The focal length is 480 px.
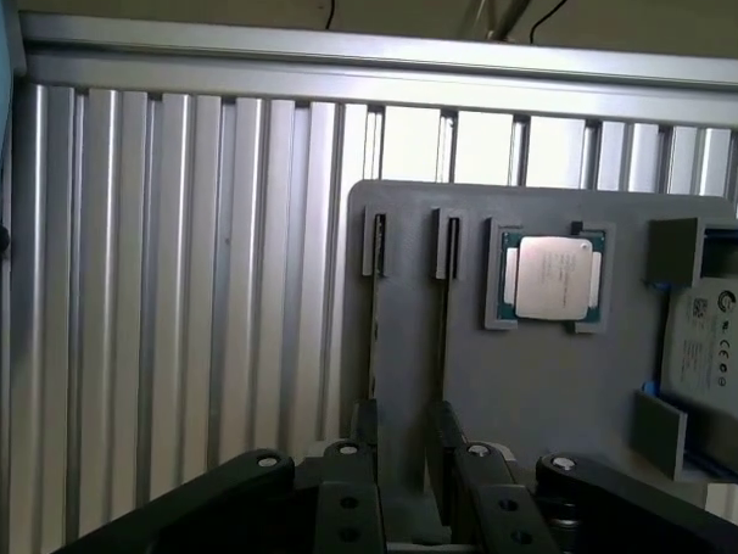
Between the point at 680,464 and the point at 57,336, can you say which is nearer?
the point at 680,464

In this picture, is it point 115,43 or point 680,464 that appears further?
point 115,43

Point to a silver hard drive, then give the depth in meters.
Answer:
[716, 345], 0.219 meters

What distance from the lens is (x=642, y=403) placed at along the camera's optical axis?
0.843 feet

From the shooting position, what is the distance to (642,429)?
255mm

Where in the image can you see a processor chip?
(553, 278)

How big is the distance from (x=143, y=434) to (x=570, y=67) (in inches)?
12.35

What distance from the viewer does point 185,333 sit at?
0.872 feet

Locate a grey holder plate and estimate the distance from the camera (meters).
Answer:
(535, 393), 0.262 meters

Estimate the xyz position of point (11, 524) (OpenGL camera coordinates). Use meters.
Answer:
(-0.205, -0.142, -0.269)

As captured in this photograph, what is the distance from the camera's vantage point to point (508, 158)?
26.2cm

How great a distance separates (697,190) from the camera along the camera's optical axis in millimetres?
266

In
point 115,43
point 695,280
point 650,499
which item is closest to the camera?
point 650,499

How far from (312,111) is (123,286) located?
14.3cm

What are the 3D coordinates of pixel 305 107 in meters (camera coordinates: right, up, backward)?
(-0.035, 0.093, -0.262)

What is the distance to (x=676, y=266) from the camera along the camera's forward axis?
0.234 meters

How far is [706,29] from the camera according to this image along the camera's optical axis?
1.090m

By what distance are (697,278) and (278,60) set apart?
0.238 metres

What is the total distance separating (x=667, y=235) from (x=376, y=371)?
0.164m

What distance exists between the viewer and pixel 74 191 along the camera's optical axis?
0.261 meters
